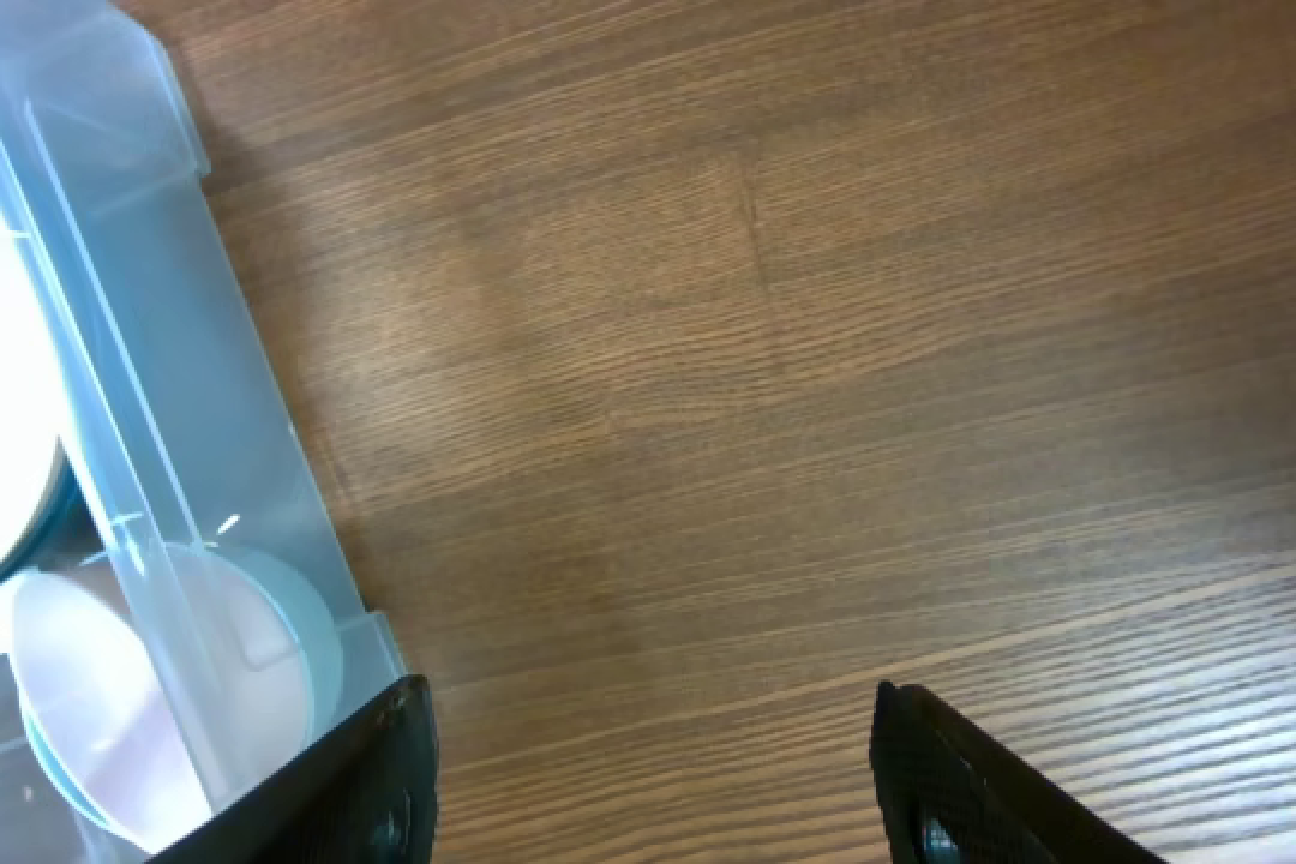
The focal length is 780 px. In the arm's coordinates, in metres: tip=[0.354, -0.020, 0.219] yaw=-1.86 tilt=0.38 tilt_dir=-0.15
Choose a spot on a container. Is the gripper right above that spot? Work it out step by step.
Container: at (44, 75)
Spot straight below the gripper: (706, 485)
Gap right in the image ≈ -0.209 m
Gap up in the image ≈ 0.138 m
Image right, in the arm's axes = (cos(yaw), sin(yaw)) = (cos(-1.86), sin(-1.86)) = (-0.285, -0.958)
Image up, in the arm's axes = (-sin(yaw), cos(yaw)) = (0.958, -0.285)
Move = gap right × image right + gap up × image up = -0.209 × (-0.285, -0.958) + 0.138 × (0.958, -0.285) = (0.192, 0.161) m
New position = tip + move = (0.354, -0.020) + (0.192, 0.161) = (0.546, 0.141) m
Distance to move = √(0.192² + 0.161²) = 0.251 m
Lined up (within 0.02 m)? 0.251 ≥ 0.02, so no
